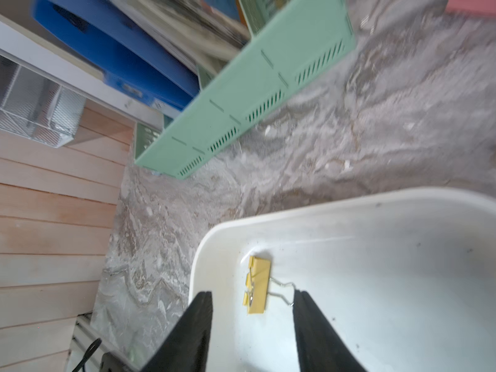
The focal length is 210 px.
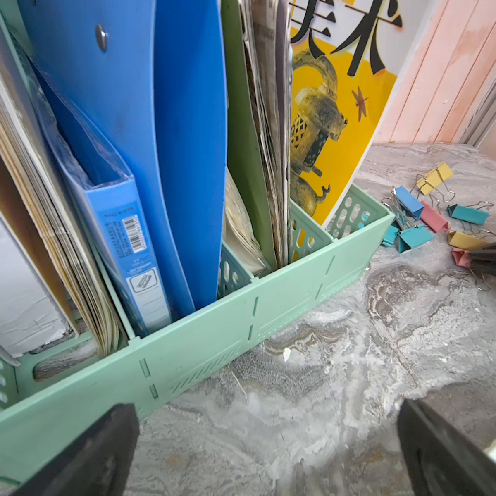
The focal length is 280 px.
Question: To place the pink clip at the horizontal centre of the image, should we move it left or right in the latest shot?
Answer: left

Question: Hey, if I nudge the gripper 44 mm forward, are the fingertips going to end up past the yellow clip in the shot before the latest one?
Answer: no

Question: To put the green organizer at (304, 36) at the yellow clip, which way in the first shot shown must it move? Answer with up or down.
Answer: down

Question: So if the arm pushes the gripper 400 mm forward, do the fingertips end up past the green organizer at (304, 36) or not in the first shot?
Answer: yes

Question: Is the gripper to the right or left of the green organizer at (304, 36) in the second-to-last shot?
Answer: left

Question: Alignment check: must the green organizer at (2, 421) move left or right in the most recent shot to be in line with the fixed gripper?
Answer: right

